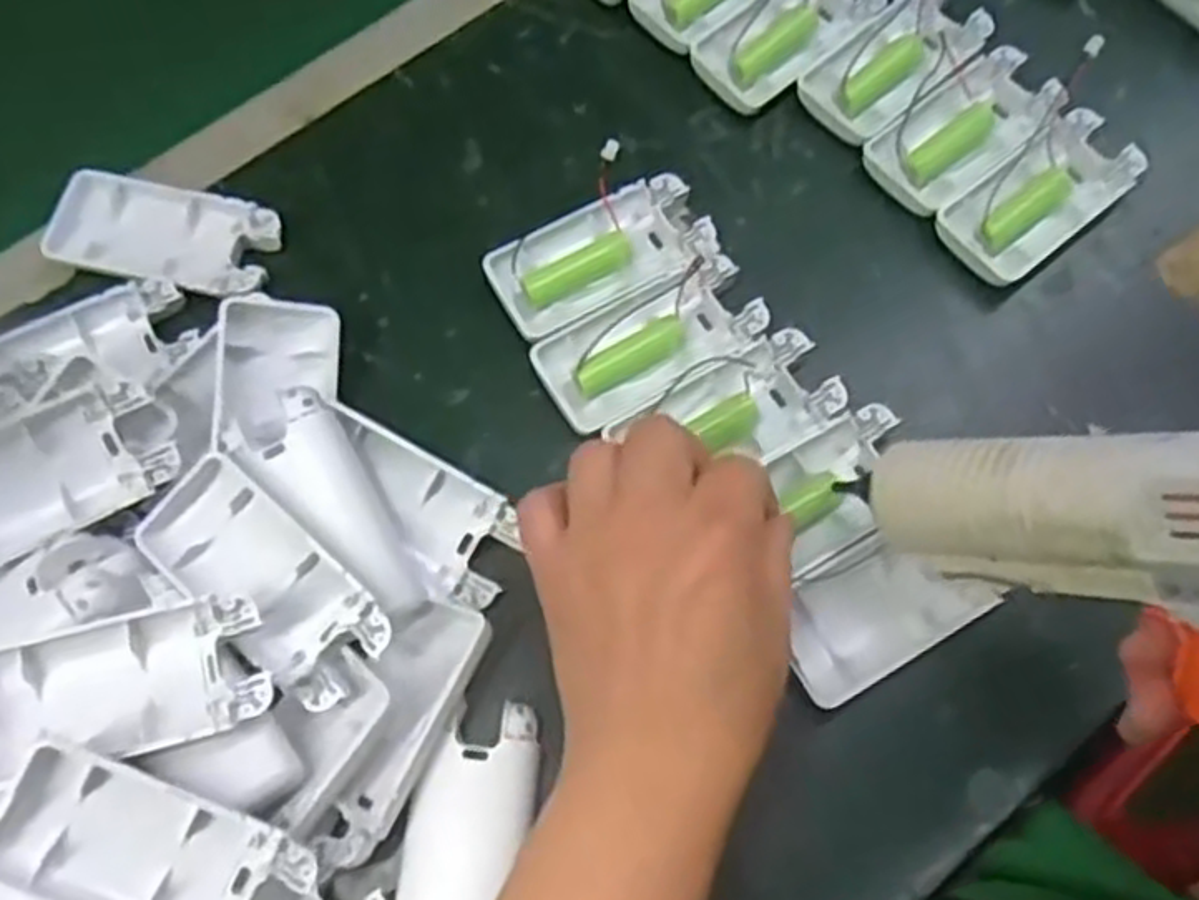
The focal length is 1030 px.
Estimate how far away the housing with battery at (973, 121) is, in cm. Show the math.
Edges: (899, 204), (1057, 83)
Actual size ≈ 9.0 cm
Size in the image = sqrt((1057 - 899)^2 + (204 - 83)^2) = 199 px
Depth = focal length * actual size / size in the image = 1030 * 9.0 / 199 = 46.6 cm
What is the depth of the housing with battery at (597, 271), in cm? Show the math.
Edges: (508, 316), (709, 220)
Actual size ≈ 9.6 cm
Size in the image = sqrt((709 - 508)^2 + (316 - 220)^2) = 223 px
Depth = focal length * actual size / size in the image = 1030 * 9.6 / 223 = 44.3 cm
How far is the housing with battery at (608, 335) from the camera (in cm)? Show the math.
Edges: (553, 402), (761, 299)
Actual size ≈ 9.6 cm
Size in the image = sqrt((761 - 553)^2 + (402 - 299)^2) = 232 px
Depth = focal length * actual size / size in the image = 1030 * 9.6 / 232 = 42.6 cm
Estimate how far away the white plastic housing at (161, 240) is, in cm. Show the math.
Edges: (57, 202), (280, 248)
Actual size ≈ 9.9 cm
Size in the image = sqrt((280 - 57)^2 + (248 - 202)^2) = 228 px
Depth = focal length * actual size / size in the image = 1030 * 9.9 / 228 = 44.7 cm
